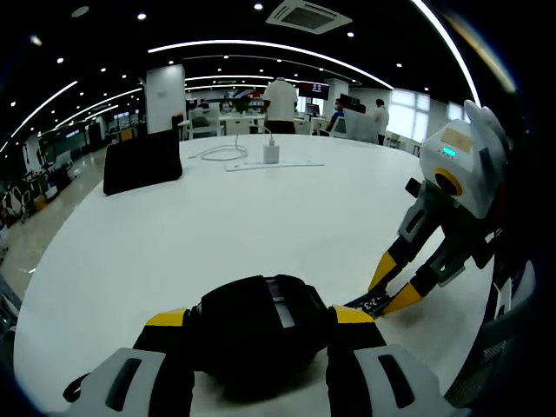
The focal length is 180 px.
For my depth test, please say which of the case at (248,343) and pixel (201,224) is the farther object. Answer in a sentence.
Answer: Of the case at (248,343) and pixel (201,224), the more remote from the camera is pixel (201,224).
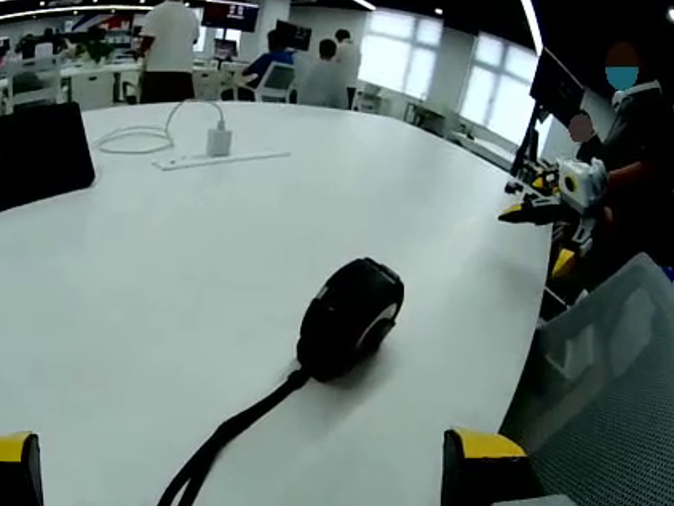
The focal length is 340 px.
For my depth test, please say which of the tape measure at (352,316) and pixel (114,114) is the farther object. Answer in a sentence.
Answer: Of the tape measure at (352,316) and pixel (114,114), the more remote from the camera is pixel (114,114).
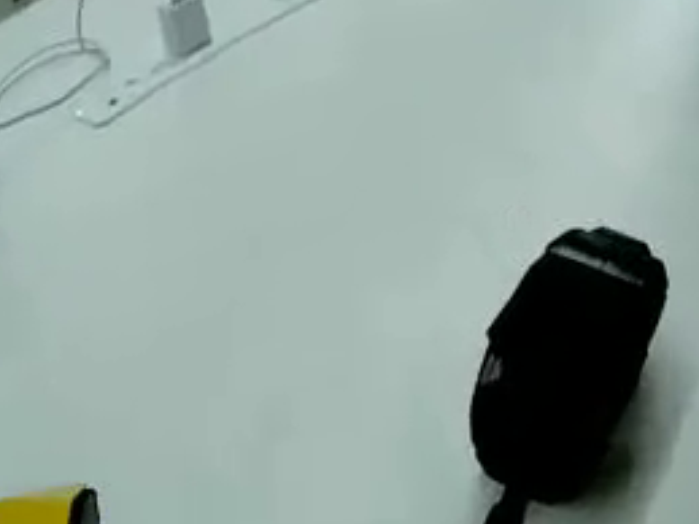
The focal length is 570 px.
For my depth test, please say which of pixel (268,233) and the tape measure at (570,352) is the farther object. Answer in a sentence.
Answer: Of pixel (268,233) and the tape measure at (570,352), the more remote from the camera is pixel (268,233).
